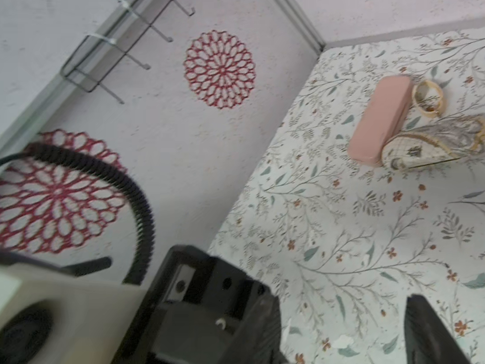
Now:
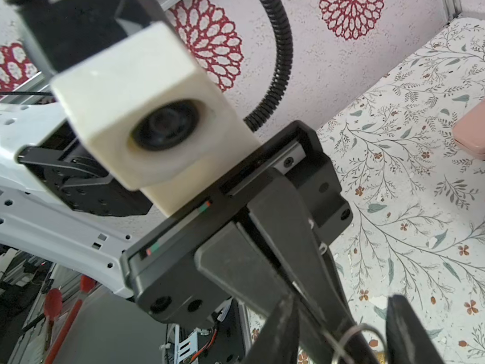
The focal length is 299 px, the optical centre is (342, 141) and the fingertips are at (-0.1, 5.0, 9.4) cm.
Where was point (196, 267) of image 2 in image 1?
out of view
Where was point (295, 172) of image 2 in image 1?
[191, 289]
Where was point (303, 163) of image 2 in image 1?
[196, 277]
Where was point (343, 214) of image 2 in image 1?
[259, 291]
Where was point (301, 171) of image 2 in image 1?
[196, 285]
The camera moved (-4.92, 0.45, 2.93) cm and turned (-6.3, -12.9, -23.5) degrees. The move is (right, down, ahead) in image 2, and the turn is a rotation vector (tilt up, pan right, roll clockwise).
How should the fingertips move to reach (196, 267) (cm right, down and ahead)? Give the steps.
Match in image 1: out of view, so can't triangulate
Depth ≈ 12.5 cm
Right of the camera ≈ -6.1 cm
Down from the camera ≈ 5.0 cm
Offset = (right, down, depth) - fingertips = (-6.1, 5.0, 12.5) - (-0.1, 5.0, 9.4) = (-6.0, 0.0, 3.1) cm
Between the fingers? no
